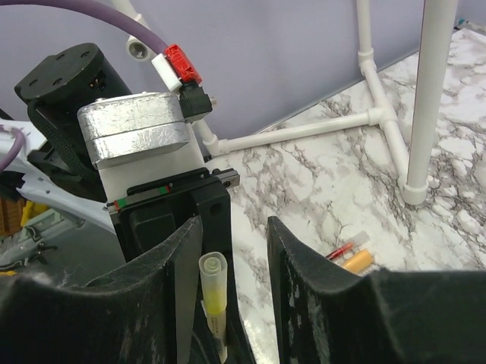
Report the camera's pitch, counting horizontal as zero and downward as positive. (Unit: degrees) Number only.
48
